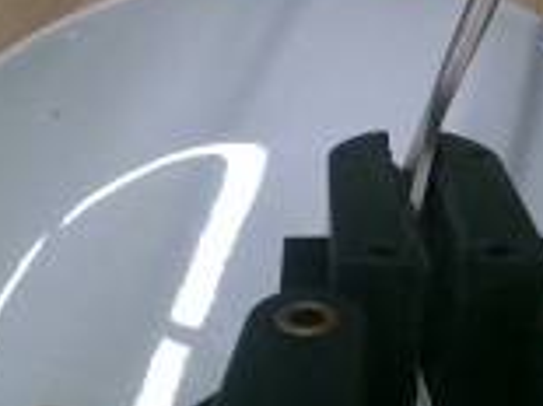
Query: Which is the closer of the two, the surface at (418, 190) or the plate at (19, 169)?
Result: I'd say the surface at (418, 190).
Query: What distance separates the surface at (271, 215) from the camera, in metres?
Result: I'd say 0.169m.
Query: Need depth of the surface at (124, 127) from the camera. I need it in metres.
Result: Maybe 0.171m.
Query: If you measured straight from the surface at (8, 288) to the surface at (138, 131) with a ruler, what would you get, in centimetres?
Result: My estimate is 4.3cm.
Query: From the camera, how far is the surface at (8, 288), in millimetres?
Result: 166mm.
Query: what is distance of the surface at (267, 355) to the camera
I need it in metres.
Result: The camera is 0.068m from the surface at (267, 355).
